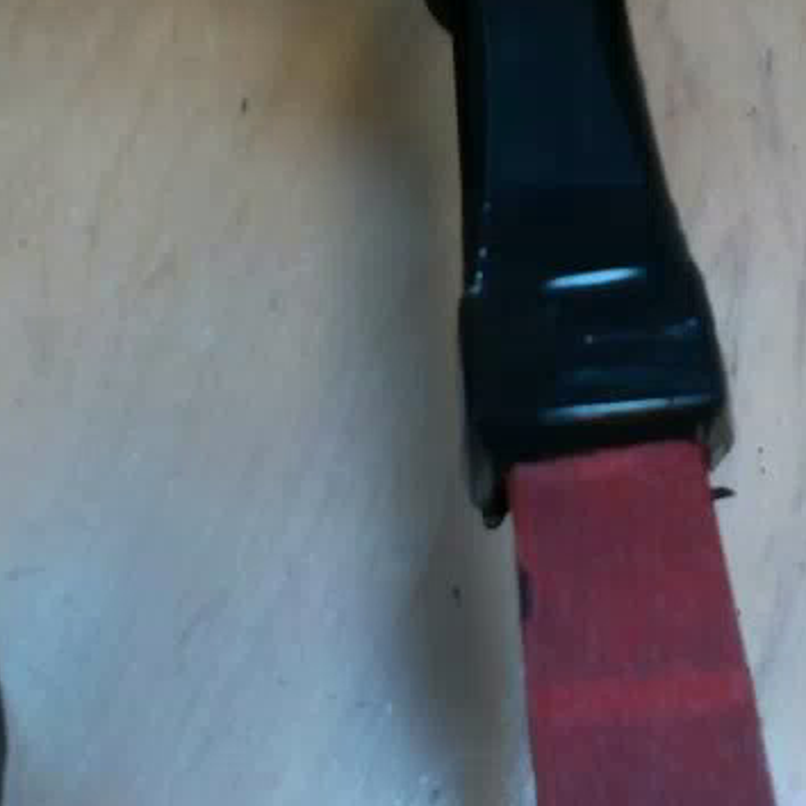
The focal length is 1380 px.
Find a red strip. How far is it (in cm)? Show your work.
Pixel: (643, 706)
Opposite edges: (526, 663), (739, 641)
Size in pixels = √((739 - 526)² + (663 - 641)²) = 214 px
Physical size ≈ 1.8 cm
Depth = focal length × physical size / size in pixels = 1380 × 1.8 / 214 = 11.6 cm
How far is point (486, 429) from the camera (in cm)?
12.8
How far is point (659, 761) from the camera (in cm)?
11.3
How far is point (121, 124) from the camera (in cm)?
29.5
